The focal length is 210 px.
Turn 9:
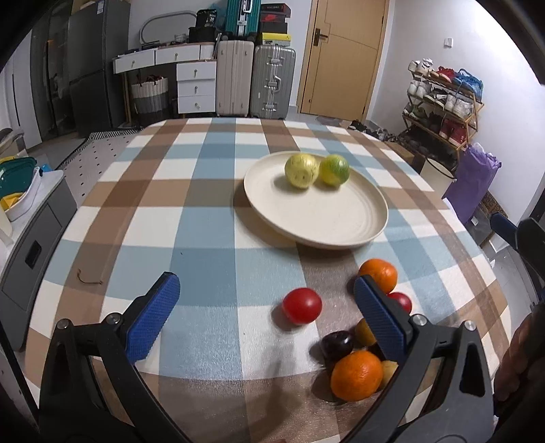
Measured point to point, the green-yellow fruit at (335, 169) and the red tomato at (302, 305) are 231 millimetres apart.
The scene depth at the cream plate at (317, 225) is 282 millimetres.
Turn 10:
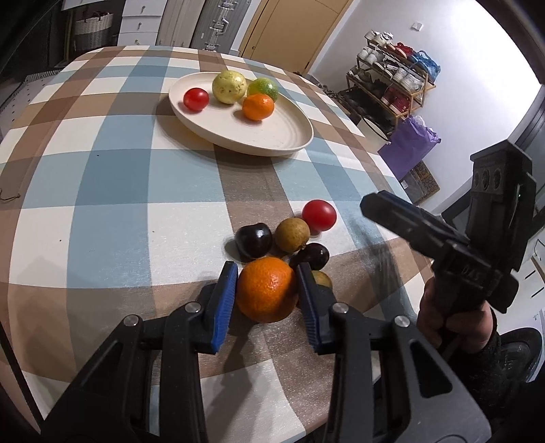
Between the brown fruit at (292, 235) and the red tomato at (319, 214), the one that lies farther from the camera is the red tomato.
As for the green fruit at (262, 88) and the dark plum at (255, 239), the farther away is the green fruit.
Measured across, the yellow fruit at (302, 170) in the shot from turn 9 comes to 53 millimetres.
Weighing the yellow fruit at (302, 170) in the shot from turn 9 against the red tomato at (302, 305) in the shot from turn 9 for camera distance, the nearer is the red tomato.
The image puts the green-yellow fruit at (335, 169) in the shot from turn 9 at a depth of 323 millimetres.
